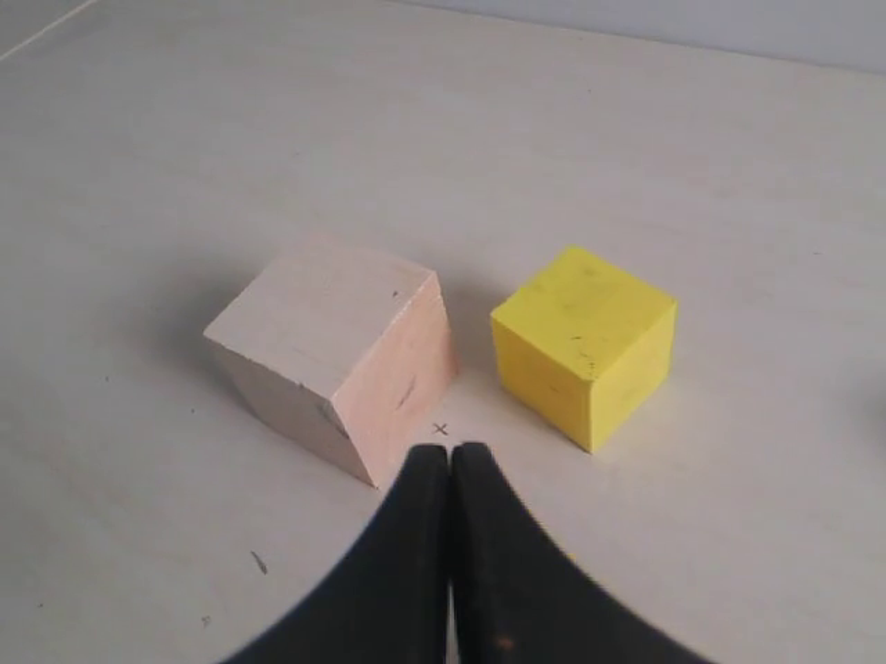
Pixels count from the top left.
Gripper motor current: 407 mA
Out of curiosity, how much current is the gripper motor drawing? 407 mA
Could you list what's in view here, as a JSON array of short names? ["pale pinkish block", "yellow block", "dark gripper", "pale surface", "dark object at the right edge"]
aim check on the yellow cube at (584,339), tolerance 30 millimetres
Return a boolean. False
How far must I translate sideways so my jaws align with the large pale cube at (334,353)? 46 millimetres to the left
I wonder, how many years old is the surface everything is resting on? I can't tell its age from a photo.
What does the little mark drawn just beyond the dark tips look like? A small dark X
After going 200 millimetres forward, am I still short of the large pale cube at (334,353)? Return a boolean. False
